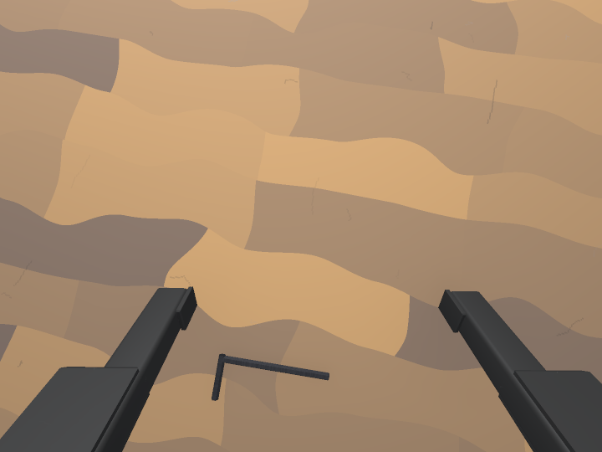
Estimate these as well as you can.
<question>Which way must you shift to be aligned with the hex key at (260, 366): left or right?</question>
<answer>Left</answer>
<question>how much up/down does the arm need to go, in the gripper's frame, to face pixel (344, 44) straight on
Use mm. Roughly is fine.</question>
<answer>102 millimetres up</answer>
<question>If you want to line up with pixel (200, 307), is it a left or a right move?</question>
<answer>Left</answer>
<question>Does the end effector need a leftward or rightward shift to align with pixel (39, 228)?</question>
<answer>Left</answer>
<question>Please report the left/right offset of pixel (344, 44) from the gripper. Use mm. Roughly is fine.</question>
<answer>16 millimetres to the right</answer>
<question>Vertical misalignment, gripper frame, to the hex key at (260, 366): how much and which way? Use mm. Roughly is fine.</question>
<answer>31 millimetres down</answer>
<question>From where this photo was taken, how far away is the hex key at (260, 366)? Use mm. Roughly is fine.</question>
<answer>119 millimetres</answer>
